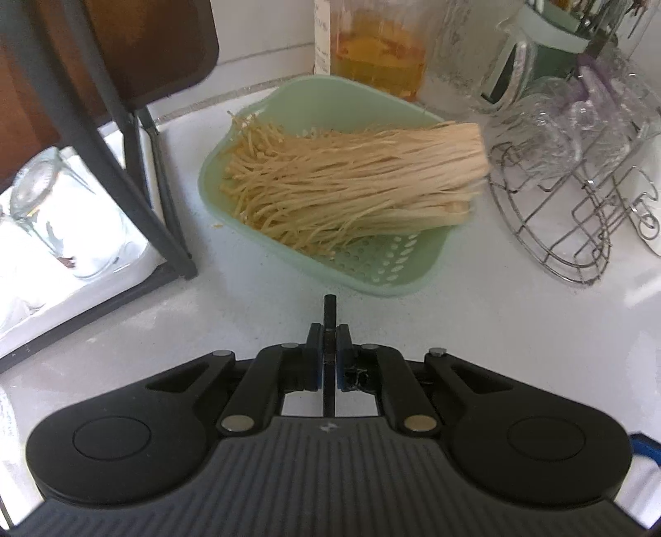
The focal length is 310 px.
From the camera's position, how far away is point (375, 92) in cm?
18.9

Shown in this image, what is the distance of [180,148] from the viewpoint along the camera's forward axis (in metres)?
0.244

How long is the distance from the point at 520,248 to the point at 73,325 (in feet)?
1.162

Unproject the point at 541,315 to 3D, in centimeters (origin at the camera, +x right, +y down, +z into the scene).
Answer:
(16.5, 4.3, 19.9)

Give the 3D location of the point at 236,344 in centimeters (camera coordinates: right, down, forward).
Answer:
(-5.7, 5.1, 17.9)

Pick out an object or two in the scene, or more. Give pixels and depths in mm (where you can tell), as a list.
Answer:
- thin black utensil handle (329, 310)
- green strainer (372, 269): 192 mm

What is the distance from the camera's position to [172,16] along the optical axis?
0.118 m

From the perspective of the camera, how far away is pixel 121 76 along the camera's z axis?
128 millimetres

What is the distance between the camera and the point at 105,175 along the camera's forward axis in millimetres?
97

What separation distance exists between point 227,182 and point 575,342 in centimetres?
28.1

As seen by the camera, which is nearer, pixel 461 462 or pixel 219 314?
pixel 461 462

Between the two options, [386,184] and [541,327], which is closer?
[386,184]

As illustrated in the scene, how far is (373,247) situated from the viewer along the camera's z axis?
0.653 ft

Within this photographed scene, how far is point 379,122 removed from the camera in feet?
0.644

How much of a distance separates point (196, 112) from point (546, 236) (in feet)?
1.154

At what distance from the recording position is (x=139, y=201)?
12.2 centimetres

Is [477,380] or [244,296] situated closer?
[477,380]

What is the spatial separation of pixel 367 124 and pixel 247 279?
0.434ft
